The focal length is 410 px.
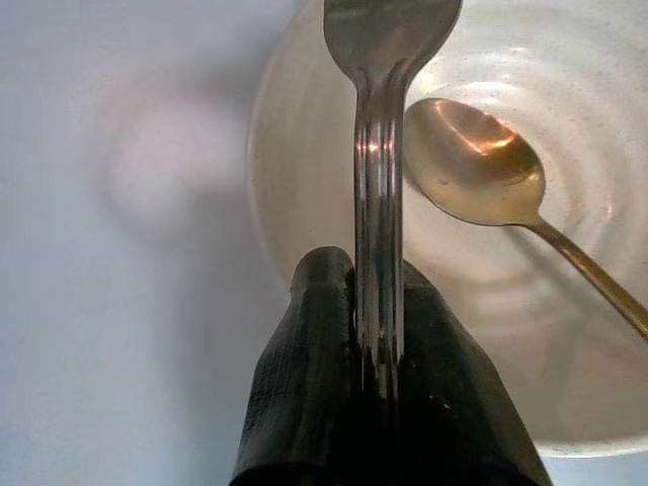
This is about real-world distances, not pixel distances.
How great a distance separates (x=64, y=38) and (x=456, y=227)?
20.4cm

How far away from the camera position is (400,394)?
6.4 cm

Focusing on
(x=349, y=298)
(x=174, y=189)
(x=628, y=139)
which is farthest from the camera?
(x=174, y=189)

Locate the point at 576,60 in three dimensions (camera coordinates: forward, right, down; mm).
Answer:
(145, 90, -64)

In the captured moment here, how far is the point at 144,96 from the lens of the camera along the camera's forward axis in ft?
0.612

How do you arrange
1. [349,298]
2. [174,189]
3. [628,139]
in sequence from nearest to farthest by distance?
1. [349,298]
2. [628,139]
3. [174,189]

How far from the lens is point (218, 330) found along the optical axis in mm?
162

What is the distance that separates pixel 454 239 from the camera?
0.486 feet

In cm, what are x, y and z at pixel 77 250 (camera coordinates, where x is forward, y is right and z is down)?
(17.7, -10.6, 0.4)

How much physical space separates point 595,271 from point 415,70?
0.322 ft

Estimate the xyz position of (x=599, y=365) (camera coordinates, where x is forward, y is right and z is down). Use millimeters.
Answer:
(119, 81, 36)

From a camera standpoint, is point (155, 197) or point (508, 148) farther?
point (155, 197)

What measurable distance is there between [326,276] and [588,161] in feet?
0.397

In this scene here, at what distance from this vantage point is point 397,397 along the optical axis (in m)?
0.064

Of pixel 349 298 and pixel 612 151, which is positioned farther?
pixel 612 151

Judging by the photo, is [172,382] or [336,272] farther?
[172,382]

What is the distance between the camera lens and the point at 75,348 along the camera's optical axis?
0.170 m

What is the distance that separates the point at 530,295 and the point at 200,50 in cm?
17.2

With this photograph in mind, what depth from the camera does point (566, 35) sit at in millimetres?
143

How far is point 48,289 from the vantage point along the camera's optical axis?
0.577 feet

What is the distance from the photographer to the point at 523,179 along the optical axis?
141 mm

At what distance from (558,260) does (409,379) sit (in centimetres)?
10.6

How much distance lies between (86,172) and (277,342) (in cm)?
15.9
